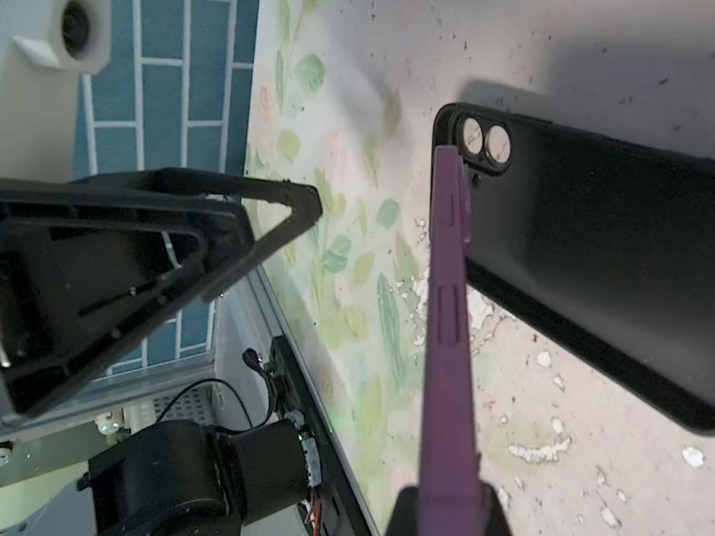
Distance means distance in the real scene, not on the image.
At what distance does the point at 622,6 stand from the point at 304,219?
15.2 centimetres

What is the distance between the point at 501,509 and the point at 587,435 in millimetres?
123

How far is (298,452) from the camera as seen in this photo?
0.43m

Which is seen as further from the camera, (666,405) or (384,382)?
(384,382)

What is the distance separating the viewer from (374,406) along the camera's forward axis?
1.151ft

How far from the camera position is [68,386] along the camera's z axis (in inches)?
6.13

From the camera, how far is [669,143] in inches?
5.63

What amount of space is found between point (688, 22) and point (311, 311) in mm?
346

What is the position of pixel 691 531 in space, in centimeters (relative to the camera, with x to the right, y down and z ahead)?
(10.9, 8.0, 15.9)

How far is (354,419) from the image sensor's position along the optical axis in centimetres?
38.5

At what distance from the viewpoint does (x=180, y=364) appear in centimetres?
77.4

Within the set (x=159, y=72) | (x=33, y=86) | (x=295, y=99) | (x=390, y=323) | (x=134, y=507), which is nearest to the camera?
(x=33, y=86)

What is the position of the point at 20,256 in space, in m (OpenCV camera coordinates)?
(-0.085, -0.004, 0.149)

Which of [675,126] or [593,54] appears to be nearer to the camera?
[675,126]

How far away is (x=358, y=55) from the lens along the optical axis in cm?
30.9

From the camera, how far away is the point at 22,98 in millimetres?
187

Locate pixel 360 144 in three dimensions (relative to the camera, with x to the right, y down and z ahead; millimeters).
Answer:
(4, -73, 321)

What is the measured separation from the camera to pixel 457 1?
220mm

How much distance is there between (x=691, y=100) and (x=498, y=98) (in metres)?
0.08

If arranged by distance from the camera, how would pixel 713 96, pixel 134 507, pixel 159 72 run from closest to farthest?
1. pixel 713 96
2. pixel 134 507
3. pixel 159 72

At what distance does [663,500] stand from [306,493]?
314 millimetres

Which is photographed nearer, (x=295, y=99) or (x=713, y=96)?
(x=713, y=96)

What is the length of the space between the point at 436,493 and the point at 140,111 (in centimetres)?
54.6
